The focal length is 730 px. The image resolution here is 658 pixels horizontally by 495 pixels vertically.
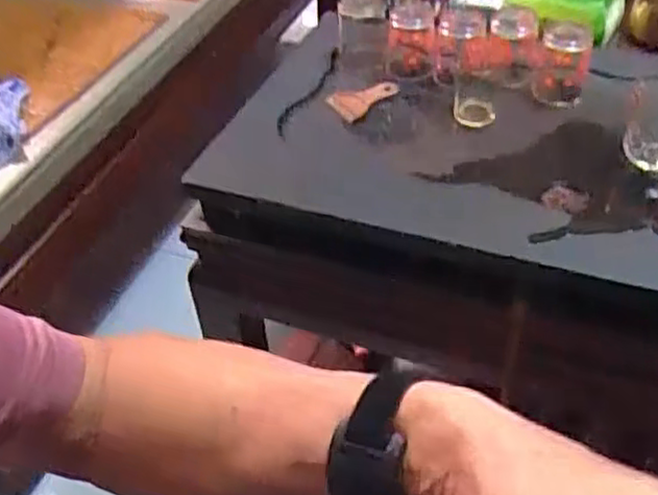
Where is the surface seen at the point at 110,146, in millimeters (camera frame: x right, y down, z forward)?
(-406, -186, 1360)

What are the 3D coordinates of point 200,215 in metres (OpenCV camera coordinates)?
(-0.123, -0.030, 0.704)

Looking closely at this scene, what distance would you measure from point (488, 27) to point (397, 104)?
4.64 inches

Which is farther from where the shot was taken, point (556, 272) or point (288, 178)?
point (288, 178)

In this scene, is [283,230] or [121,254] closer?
[283,230]

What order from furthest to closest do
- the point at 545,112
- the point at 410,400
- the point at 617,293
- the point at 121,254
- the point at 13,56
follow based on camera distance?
the point at 121,254, the point at 13,56, the point at 545,112, the point at 617,293, the point at 410,400

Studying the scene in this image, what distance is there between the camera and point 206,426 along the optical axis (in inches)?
12.98

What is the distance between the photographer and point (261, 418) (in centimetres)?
31.6

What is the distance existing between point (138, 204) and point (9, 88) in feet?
1.137

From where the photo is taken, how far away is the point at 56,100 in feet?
3.816

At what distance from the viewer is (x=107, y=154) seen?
135.9 centimetres

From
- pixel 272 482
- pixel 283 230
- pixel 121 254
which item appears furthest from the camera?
pixel 121 254

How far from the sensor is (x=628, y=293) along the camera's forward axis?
571mm

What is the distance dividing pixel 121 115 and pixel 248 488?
1181 millimetres

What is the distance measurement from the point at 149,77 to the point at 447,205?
81.8 centimetres

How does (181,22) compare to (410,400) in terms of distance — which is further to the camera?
(181,22)

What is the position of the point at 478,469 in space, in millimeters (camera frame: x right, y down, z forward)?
(48, 71, 234)

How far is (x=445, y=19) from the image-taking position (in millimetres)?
743

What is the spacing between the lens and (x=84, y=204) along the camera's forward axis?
1380 mm

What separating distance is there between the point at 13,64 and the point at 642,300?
1.016m

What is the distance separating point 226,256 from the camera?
28.31 inches

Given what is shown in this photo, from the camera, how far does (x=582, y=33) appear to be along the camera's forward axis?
74.1cm

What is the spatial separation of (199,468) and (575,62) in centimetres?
59.9
